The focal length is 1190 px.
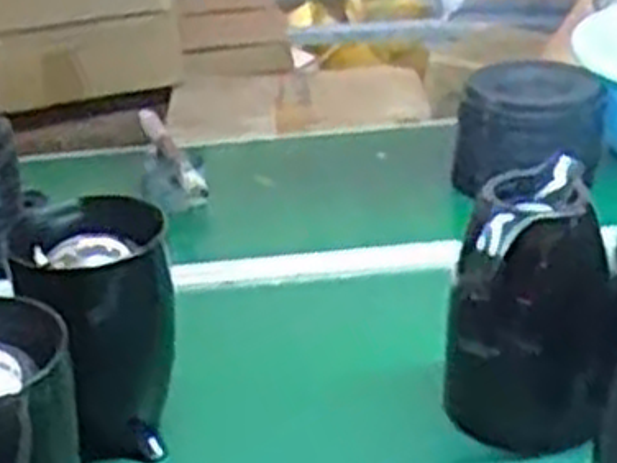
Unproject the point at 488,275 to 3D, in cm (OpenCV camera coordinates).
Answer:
(13.2, 3.2, 90.3)

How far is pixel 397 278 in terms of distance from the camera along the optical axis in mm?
1149

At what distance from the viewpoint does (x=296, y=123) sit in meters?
1.873

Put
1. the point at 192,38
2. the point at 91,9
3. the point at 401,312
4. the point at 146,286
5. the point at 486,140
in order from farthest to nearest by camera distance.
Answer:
the point at 192,38, the point at 91,9, the point at 486,140, the point at 401,312, the point at 146,286

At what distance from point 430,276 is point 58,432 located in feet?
1.477

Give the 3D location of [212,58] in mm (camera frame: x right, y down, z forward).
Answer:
(-168, -304, 2087)

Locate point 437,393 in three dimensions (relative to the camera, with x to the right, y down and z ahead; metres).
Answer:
(0.107, 0.136, 1.025)

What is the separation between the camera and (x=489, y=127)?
1.355 m

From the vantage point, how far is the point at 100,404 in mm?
992

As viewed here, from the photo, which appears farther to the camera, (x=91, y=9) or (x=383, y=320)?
(x=91, y=9)

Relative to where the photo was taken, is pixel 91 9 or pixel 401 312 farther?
pixel 91 9

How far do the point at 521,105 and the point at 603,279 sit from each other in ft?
1.263

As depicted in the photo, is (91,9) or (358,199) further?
(91,9)

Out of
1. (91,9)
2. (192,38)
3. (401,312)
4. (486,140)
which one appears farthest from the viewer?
(192,38)

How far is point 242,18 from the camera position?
2.244 metres

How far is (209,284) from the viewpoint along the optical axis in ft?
3.939

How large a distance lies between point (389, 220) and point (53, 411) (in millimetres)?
687

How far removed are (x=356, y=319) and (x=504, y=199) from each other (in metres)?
0.195

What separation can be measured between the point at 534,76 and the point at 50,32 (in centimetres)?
88.0

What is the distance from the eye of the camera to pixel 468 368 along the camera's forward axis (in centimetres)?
102.2

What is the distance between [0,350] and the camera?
2.598 feet

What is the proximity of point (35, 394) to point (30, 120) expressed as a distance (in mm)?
1376

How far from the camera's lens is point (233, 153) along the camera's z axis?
1479mm
